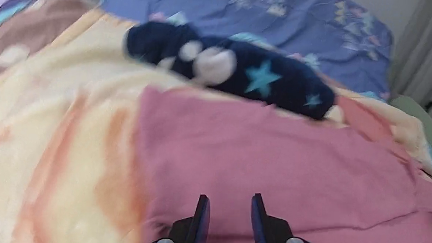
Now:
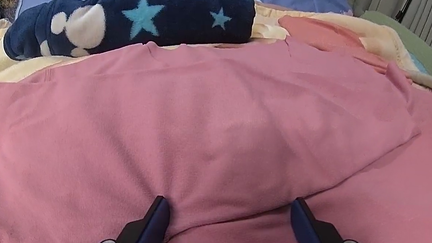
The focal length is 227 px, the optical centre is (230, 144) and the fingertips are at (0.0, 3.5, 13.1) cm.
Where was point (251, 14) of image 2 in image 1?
[333, 103]
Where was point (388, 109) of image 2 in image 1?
[401, 192]
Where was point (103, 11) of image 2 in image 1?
[236, 62]
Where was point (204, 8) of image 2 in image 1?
[307, 90]
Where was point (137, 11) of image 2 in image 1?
[259, 72]
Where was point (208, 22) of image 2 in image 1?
[305, 100]
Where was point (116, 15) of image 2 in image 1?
[243, 68]
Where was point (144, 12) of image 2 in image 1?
[264, 76]
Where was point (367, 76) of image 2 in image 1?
[393, 167]
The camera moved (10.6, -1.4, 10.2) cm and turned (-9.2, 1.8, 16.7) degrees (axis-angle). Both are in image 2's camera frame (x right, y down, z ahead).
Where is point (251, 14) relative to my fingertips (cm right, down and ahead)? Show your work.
In image 1: (333, 103)
Lens distortion: too large to triangulate
Depth by eye ≈ 25.3 cm
Right of the camera ≈ 2.6 cm
Down from the camera ≈ -16.5 cm
From the fingertips = (right, down, depth) - fingertips = (2.6, -16.5, 25.3) - (0.0, 3.5, 13.1) = (2.6, -20.0, 12.2) cm
If I closed now, would that point be between the fingertips? no
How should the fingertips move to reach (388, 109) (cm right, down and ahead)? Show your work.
In image 1: (401, 192)
Lens distortion: too large to triangulate
Depth by eye ≈ 20.0 cm
Right of the camera ≈ 17.1 cm
Down from the camera ≈ -3.7 cm
From the fingertips = (right, down, depth) - fingertips = (17.1, -3.7, 20.0) - (0.0, 3.5, 13.1) = (17.1, -7.2, 6.9) cm
If I closed now, would that point be between the fingertips? no
